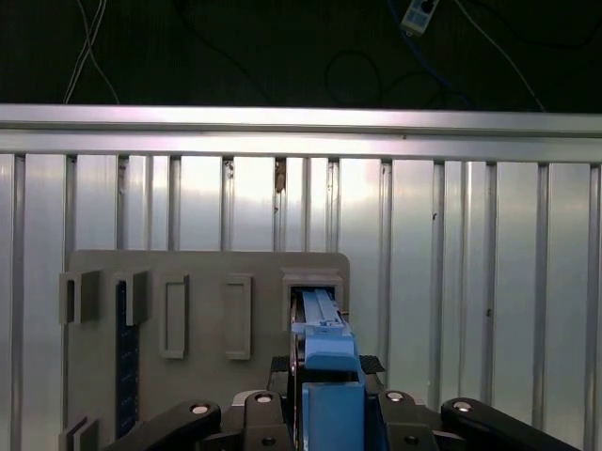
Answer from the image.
What's the depth to the surface at (52, 342), in inches? Roughly is fine. Number only.
11
Are the camera and the disk near (319, 315) separated by more than 4 inches? Write 1 for yes and 0 for no.
1
The surface at (426, 257) from the disk near (319, 315), distance, in inches? Roughly is fine. Number only.
6
Is the camera more than 20 inches away from the surface at (182, 140)? Write 1 for yes and 0 for no.
0
